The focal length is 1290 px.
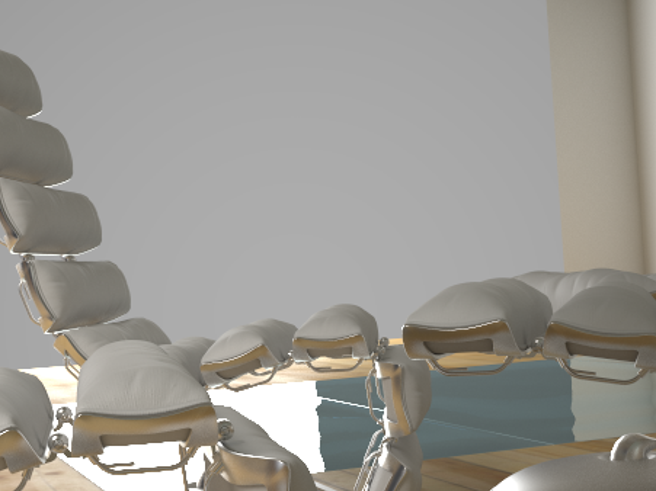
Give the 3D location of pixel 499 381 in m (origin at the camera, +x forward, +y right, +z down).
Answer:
(5.01, 0.66, 0.53)

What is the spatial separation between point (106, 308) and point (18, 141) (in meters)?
0.39

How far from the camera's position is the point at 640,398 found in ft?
13.5

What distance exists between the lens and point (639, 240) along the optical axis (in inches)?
364

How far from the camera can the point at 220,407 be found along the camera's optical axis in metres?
1.63

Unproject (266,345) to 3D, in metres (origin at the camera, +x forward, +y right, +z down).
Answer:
(2.23, -0.11, 0.17)

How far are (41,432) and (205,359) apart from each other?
0.93 meters

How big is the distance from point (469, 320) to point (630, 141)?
26.5 feet

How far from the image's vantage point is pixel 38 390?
153 cm

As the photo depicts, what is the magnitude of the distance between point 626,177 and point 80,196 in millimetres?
7085

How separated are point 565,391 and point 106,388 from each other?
11.6ft

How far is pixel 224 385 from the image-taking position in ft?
7.62

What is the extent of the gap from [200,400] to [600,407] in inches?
118

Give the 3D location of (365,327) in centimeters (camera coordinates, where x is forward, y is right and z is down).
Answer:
(236, 7, 15)

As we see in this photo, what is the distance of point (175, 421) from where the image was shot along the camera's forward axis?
112 cm

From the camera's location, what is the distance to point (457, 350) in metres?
1.52

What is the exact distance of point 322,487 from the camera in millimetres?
2476

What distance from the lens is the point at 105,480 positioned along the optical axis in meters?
3.07
